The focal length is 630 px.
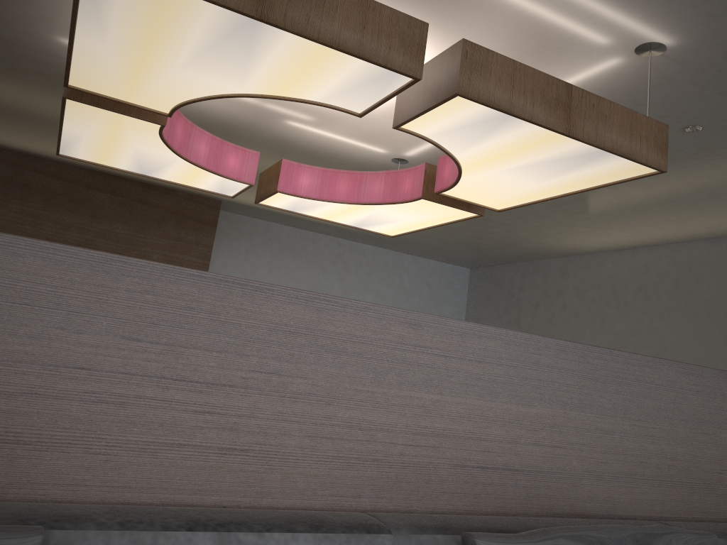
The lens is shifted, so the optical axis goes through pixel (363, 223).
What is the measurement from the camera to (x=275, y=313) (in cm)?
116

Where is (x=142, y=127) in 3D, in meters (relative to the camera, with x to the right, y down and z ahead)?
(-1.12, -0.48, 3.17)

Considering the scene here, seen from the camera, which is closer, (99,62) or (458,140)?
(99,62)

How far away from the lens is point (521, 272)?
8.20m

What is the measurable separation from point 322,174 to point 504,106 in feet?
6.29

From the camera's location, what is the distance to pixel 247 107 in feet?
14.1

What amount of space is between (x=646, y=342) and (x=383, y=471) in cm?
585

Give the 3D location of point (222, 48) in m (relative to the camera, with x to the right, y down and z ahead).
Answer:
(-0.50, -0.62, 2.22)

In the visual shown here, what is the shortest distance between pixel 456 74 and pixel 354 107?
0.46 m

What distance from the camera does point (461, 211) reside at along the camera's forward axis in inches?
154

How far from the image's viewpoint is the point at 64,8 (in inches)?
130

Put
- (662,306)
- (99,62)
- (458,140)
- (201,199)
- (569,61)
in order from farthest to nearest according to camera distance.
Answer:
(201,199)
(662,306)
(569,61)
(458,140)
(99,62)

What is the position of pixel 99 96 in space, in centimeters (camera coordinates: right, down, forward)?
(-119, -57, 281)

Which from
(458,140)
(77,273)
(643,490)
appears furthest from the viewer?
(458,140)

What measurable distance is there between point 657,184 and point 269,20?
146 inches

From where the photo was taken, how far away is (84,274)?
40.1 inches

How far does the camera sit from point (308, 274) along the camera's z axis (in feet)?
26.4

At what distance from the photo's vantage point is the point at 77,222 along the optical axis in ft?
21.1

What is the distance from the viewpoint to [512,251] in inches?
302

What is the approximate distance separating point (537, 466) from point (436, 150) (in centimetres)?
342

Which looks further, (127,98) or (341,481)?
(127,98)

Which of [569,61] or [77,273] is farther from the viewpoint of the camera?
[569,61]

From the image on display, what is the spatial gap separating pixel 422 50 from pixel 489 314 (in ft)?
22.3
